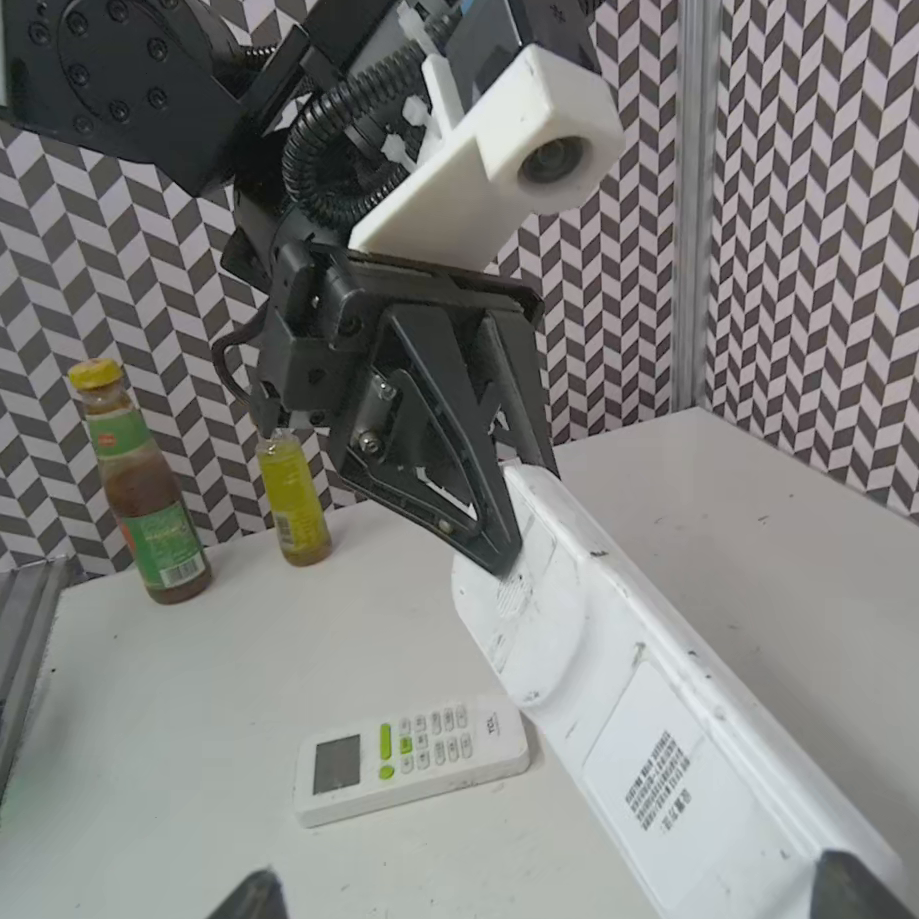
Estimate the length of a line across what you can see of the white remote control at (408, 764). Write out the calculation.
True size: about 5.2 cm
Opposite edges: (396, 715), (417, 798)
Size in the image = sqrt((417 - 396)^2 + (798 - 715)^2) = 86 px
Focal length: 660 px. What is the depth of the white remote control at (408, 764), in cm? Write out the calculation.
Depth = focal length * true size / size in the image = 660 * 5.2 / 86 = 39.9 cm
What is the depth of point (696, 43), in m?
0.703
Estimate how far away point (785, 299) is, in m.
0.690
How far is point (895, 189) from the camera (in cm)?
54.9
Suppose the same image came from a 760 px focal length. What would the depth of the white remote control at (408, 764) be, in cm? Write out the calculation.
Depth = focal length * true size / size in the image = 760 * 5.2 / 86 = 46.0 cm
